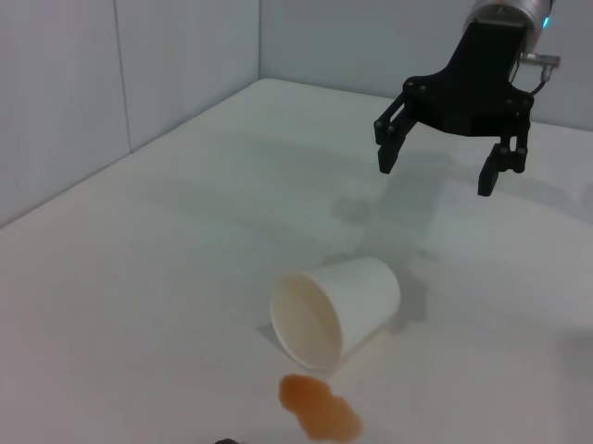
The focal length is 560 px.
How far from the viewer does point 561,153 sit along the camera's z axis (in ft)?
2.609

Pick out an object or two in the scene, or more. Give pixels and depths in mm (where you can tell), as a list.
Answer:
- cup (338,311)
- stain (319,406): 380 mm

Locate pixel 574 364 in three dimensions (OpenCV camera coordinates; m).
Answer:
(0.215, 0.107, 0.431)

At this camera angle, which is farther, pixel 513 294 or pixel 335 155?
pixel 335 155

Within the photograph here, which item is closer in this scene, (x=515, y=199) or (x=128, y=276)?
(x=128, y=276)

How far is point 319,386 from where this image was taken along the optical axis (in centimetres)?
39.6

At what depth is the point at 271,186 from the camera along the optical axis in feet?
2.152

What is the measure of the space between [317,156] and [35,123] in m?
0.336

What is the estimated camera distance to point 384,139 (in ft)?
1.455

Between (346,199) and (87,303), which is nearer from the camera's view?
(87,303)

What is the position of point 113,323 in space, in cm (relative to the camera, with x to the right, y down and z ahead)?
(-13.7, 7.7, 44.0)

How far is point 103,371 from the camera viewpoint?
1.304 ft

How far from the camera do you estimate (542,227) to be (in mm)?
611

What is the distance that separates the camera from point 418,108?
0.436 meters

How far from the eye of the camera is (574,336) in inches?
18.11

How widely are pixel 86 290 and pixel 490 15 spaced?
1.294 feet

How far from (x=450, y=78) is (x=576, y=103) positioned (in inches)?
21.42

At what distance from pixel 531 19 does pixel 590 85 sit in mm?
490
